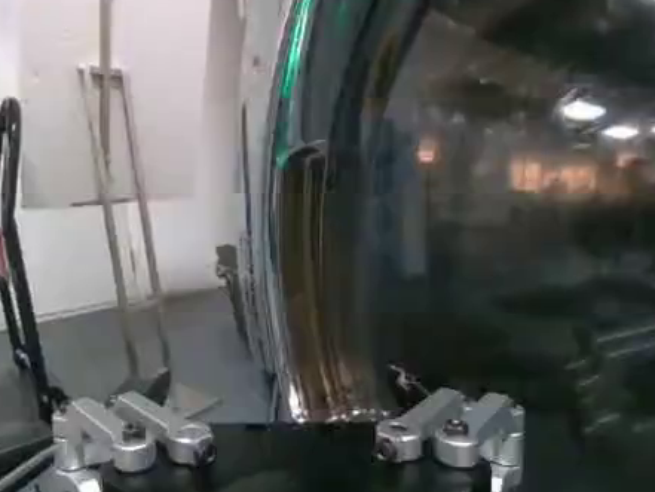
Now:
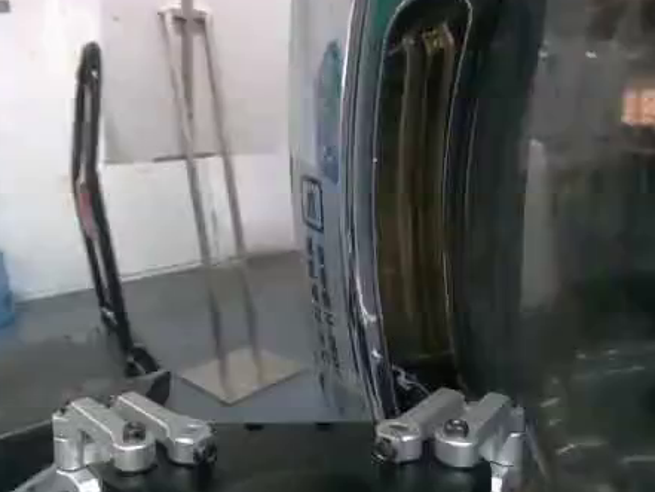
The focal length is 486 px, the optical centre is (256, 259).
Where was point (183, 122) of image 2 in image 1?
[100, 170]
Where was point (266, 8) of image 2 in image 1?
[180, 68]
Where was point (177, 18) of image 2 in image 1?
[95, 74]
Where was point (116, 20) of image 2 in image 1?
[36, 75]
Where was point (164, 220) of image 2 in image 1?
[80, 260]
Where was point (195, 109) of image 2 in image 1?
[112, 158]
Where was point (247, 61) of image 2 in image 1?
[162, 115]
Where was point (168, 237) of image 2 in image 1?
[84, 277]
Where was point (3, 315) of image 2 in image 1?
out of view
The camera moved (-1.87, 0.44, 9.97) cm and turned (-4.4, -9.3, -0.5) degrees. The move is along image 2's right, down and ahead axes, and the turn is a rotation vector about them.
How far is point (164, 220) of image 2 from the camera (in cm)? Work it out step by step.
In image 1: (80, 260)
Lens distortion: small
Corrected for the turn = (80, 260) rotated by (4.4, 9.3, 0.5) degrees = (165, 222)
Disparity in y = 222 − 220 = 2 px, too small to triangulate
Estimated depth ≈ 286.4 cm
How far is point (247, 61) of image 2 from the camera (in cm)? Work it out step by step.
In image 1: (162, 115)
Lens distortion: small
Corrected for the turn = (162, 115) rotated by (4.4, 9.3, 0.5) degrees = (242, 76)
Disparity in y = 76 − 61 = 15 px
Pixels from centre = 76 − 259 = -183 px
Depth = (focal length × move down − pixels from centre × move ahead) ÷ disparity = (486 × 0.44 − (-183) × 9.97) ÷ 15 = (213.84 − (-1824.51)) ÷ 15 = 2038.35 ÷ 15 = 135.9 cm
